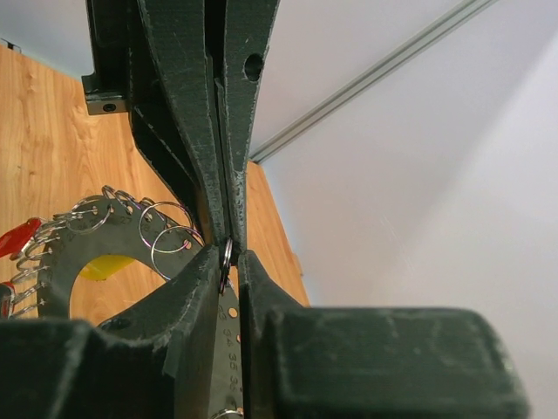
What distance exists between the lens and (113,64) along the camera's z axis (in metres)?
0.15

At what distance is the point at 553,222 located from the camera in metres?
0.69

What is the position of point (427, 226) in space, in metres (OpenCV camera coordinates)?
(0.302, 0.035, 0.796)

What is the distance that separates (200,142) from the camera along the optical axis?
0.13m

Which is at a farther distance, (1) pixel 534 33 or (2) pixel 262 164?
(2) pixel 262 164

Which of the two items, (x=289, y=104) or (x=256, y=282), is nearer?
(x=256, y=282)

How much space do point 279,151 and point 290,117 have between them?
0.10m

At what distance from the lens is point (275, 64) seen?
2.624 feet

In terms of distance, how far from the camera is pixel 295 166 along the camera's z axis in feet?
3.29

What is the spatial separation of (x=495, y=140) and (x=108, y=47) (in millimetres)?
796

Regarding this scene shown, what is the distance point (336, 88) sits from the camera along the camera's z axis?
0.93 meters

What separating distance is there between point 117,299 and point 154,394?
0.46m

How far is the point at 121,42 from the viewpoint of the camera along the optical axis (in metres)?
0.13

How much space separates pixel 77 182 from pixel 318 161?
0.61m

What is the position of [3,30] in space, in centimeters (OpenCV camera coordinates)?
(-43.9, -28.6, 55.1)

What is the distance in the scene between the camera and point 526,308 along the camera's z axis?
68.2 centimetres

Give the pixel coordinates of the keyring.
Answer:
[73,266]

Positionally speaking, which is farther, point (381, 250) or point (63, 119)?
point (381, 250)
